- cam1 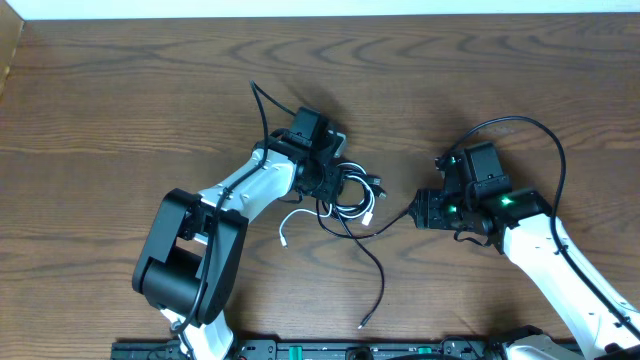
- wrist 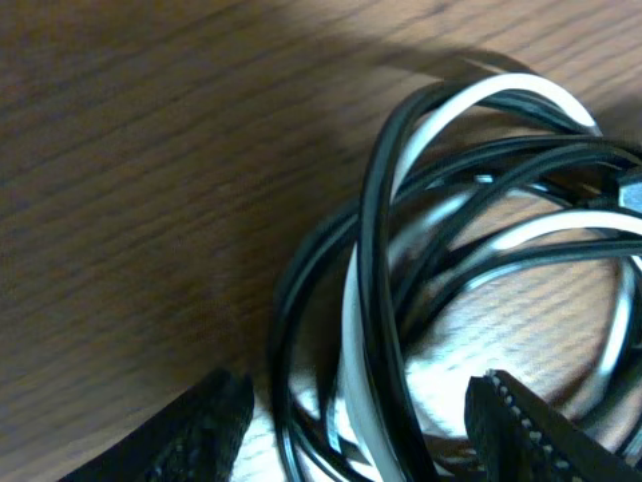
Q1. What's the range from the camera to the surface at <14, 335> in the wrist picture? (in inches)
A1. 3.7 inches

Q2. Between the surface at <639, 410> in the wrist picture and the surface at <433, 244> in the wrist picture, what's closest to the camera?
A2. The surface at <433, 244> in the wrist picture

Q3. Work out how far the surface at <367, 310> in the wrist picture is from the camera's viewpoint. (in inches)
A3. 3.1 inches

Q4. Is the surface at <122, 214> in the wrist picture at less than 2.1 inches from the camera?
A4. No

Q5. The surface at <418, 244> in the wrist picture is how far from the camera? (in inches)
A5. 3.9 inches

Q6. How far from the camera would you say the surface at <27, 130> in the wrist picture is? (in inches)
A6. 3.5 inches

